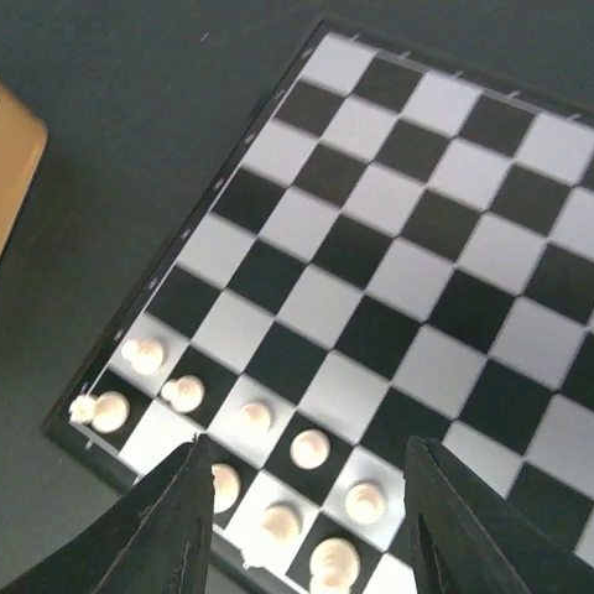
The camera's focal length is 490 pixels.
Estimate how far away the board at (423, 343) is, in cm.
24.0
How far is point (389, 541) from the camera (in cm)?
20.2
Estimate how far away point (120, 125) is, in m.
0.31
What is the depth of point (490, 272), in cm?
22.6
